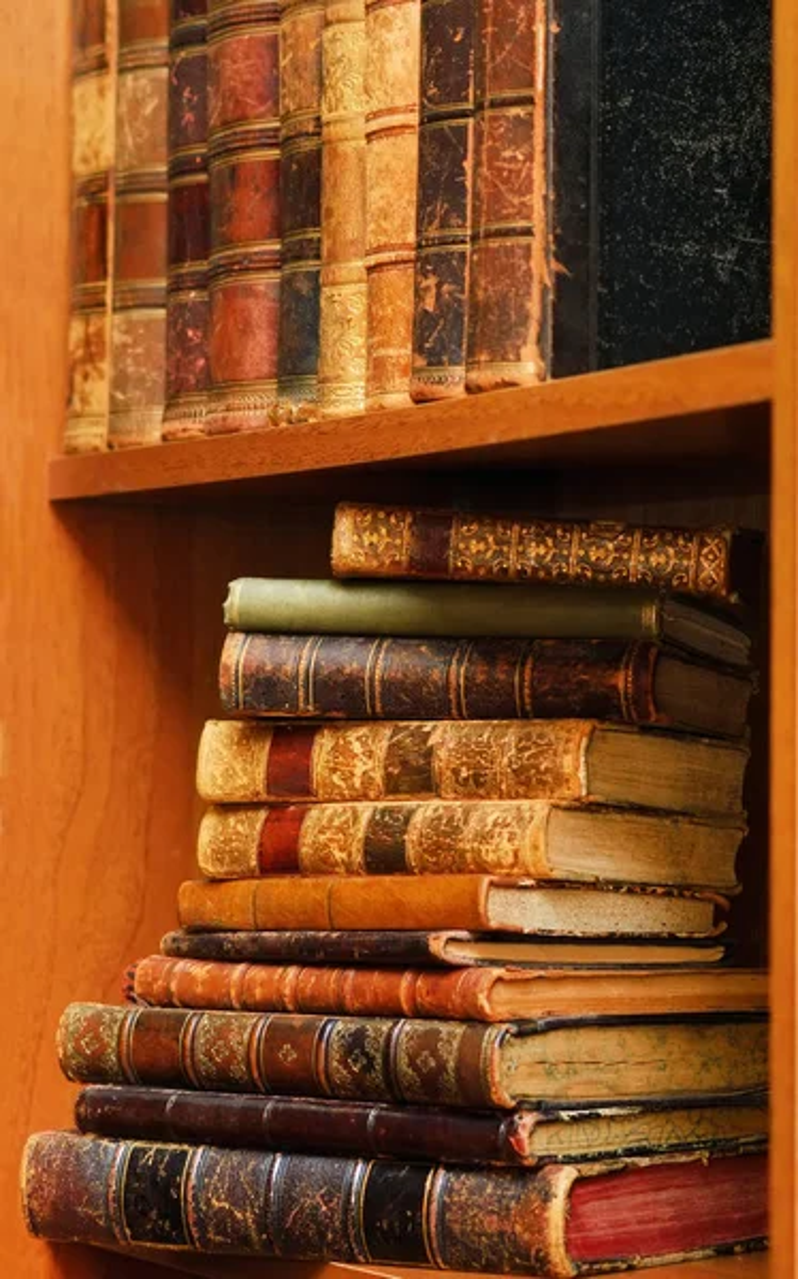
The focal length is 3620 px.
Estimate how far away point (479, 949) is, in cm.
165.6
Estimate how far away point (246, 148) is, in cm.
180.9
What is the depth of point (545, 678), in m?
1.694
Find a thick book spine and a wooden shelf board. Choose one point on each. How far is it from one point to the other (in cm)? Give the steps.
Thick book spine: pixel (310, 1124), depth ≈ 168.2 cm
Wooden shelf board: pixel (466, 438), depth ≈ 164.6 cm
Difference across the image ≈ 32.6 cm
Depth difference = 168.2 − 164.6 = 3.6 cm
Distance = √(difference across the image² + depth difference²) = √(32.6² + 3.6²) = 32.8 cm
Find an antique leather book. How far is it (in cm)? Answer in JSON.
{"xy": [393, 1203], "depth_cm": 164.1}
